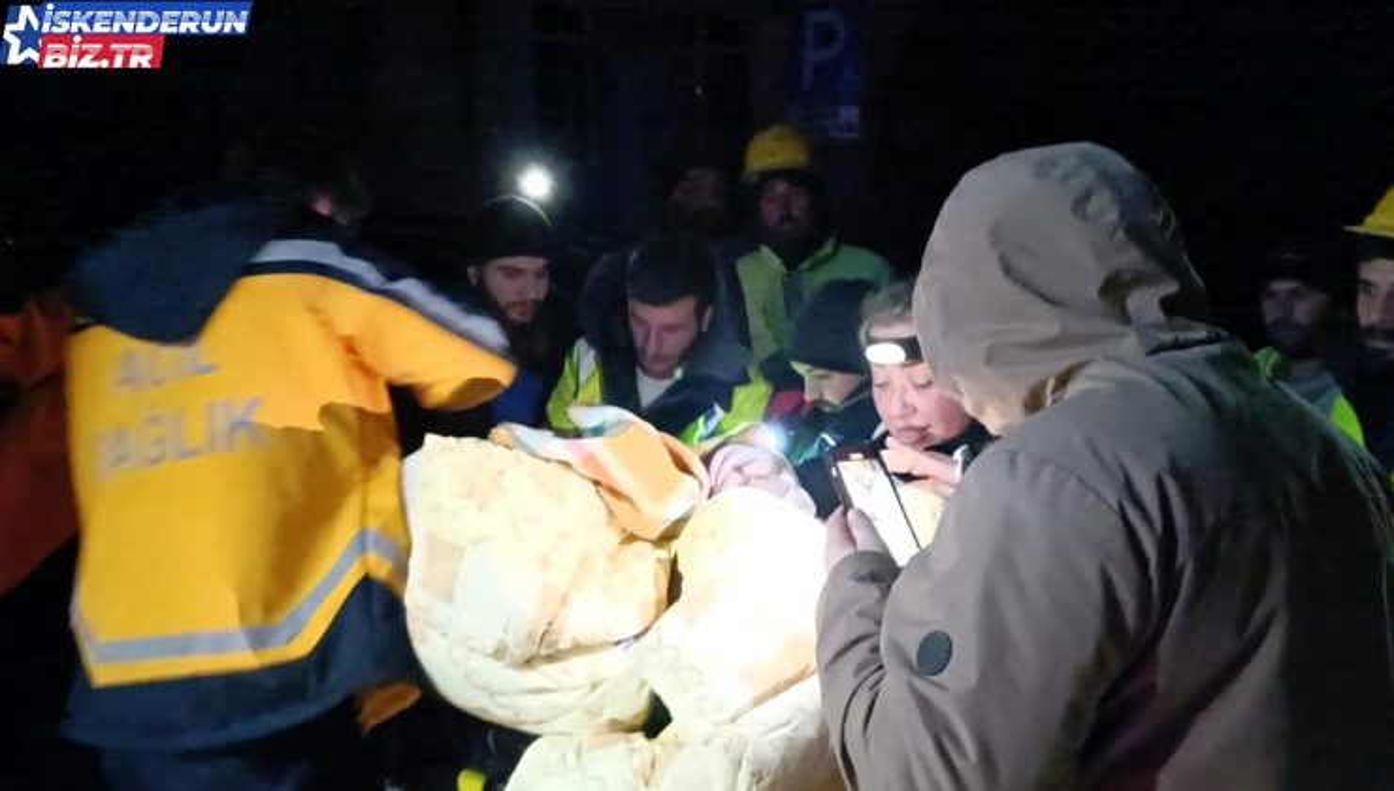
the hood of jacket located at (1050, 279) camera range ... 2.0 m
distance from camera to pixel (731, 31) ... 3.0 m
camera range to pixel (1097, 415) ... 2.0 m
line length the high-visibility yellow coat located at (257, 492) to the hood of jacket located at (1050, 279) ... 1.2 m
